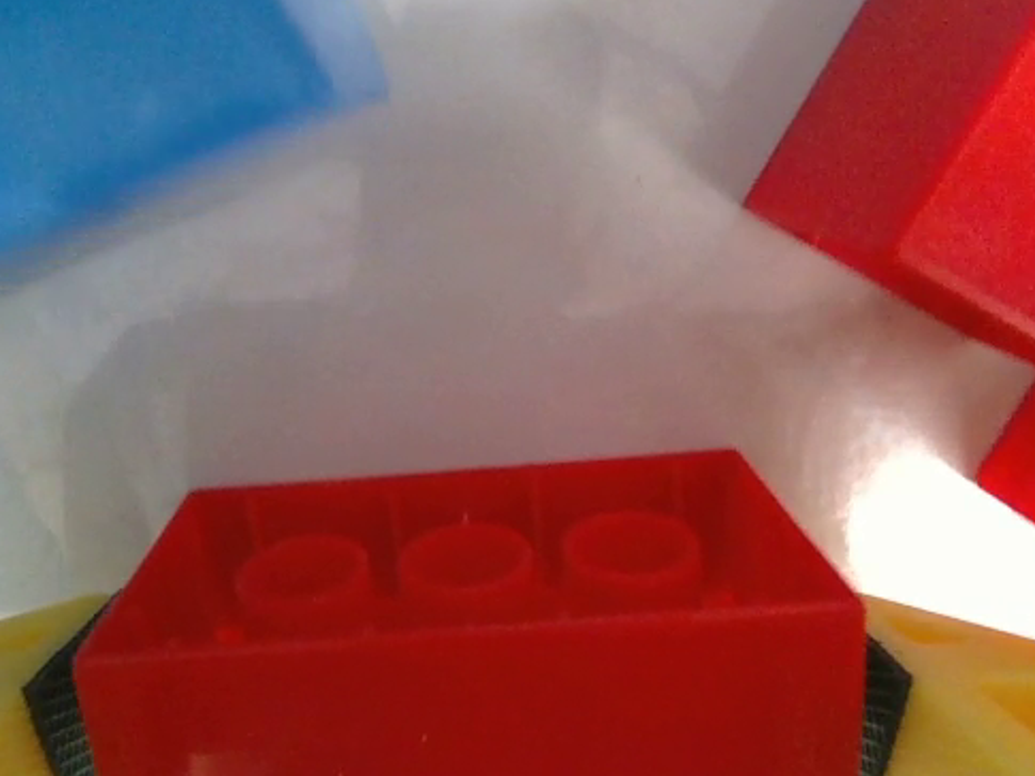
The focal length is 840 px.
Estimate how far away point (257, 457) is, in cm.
9.5
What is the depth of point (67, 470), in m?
0.095
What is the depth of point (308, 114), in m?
0.083
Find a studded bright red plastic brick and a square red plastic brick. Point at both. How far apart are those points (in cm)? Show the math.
Studded bright red plastic brick: pixel (577, 642), depth ≈ 6.4 cm
Square red plastic brick: pixel (957, 154), depth ≈ 5.8 cm
Gap in the image plane ≈ 4.5 cm
Depth gap = 6.4 - 5.8 = 0.6 cm
Distance = √(gap in the image plane² + depth gap²) = √(4.5² + 0.6²) = 4.5 cm
